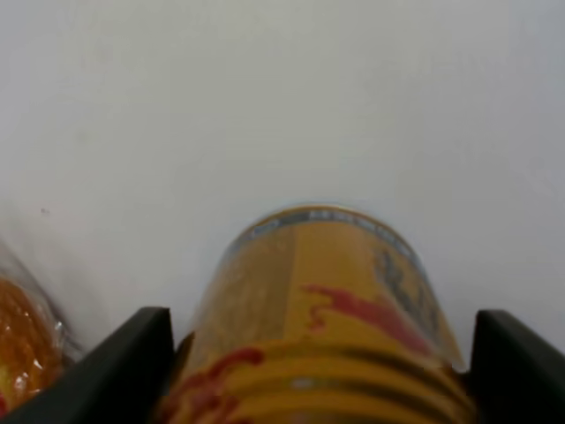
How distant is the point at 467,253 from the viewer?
131 millimetres

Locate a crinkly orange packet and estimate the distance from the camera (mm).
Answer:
(22, 340), 139 mm

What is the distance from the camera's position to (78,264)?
0.151 meters

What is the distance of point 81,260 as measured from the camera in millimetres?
150

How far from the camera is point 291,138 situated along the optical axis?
0.444 ft

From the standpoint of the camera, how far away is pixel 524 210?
0.127 m

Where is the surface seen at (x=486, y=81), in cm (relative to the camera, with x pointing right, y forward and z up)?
(4.8, 12.6, 3.0)

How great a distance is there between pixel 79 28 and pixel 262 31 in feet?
0.161

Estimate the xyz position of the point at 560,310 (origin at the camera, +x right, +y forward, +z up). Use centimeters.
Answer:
(6.6, 12.9, -2.4)

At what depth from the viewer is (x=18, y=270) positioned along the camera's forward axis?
0.504ft

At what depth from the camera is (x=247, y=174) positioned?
0.455 feet

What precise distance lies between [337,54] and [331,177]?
0.030 meters

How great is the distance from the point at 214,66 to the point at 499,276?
8.7 centimetres

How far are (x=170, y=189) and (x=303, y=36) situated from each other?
52 millimetres

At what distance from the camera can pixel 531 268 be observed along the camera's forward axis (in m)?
0.129
